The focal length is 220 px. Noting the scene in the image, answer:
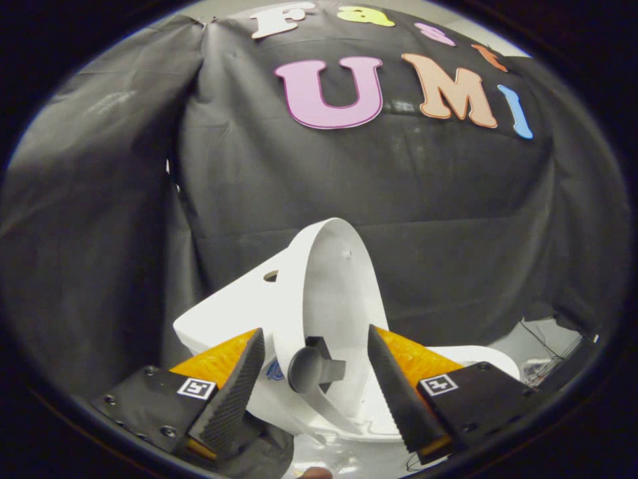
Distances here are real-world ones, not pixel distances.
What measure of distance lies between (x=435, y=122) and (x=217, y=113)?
664 millimetres

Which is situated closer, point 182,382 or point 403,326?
point 182,382

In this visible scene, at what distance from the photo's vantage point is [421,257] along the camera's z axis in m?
0.622

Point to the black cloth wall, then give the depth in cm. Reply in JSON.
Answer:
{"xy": [421, 199], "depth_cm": 57.9}

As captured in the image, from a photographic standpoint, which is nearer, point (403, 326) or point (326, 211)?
point (326, 211)

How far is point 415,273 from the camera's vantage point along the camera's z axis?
2.086 feet

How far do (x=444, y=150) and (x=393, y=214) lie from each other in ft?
0.946

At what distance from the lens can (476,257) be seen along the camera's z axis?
621 mm

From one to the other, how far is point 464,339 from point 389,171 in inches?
33.35

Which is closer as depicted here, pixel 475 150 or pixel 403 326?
pixel 475 150

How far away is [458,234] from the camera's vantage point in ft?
1.979

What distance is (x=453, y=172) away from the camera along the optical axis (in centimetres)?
54.5

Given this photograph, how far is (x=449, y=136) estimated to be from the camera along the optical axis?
1.647 ft

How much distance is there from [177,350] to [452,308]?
891 millimetres

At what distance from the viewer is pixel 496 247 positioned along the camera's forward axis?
0.610 metres

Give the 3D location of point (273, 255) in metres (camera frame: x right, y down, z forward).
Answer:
(-0.133, 0.051, 0.623)

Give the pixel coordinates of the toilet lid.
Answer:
(331, 293)

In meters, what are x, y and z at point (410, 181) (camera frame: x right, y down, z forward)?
(0.260, -0.193, 0.565)

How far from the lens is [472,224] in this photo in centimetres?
59.3

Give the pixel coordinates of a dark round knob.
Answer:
[306, 369]
